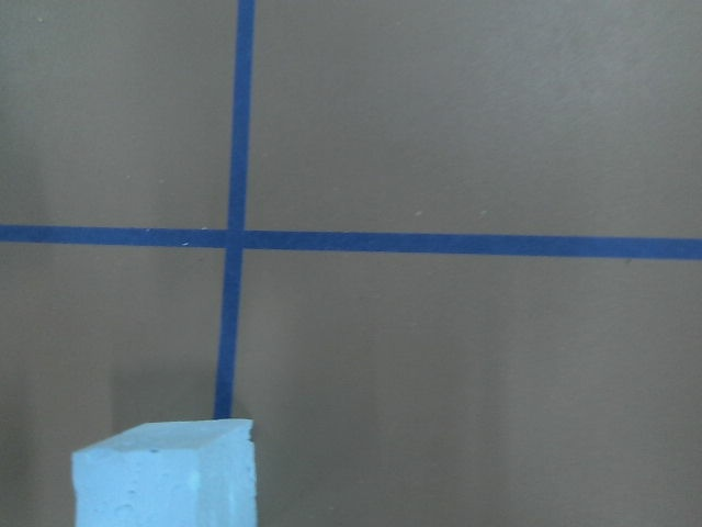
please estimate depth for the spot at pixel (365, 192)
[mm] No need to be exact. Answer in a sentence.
The z-distance from the camera to the spot at pixel (365, 192) is 269 mm.
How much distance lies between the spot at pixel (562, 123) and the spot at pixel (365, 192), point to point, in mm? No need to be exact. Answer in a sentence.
In the real scene, the spot at pixel (562, 123) and the spot at pixel (365, 192) are separated by 105 mm, point to point.
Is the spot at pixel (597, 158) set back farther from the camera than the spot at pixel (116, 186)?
No.
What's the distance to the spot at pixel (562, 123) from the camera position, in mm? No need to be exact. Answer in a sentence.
The range from the camera to the spot at pixel (562, 123) is 256 mm.
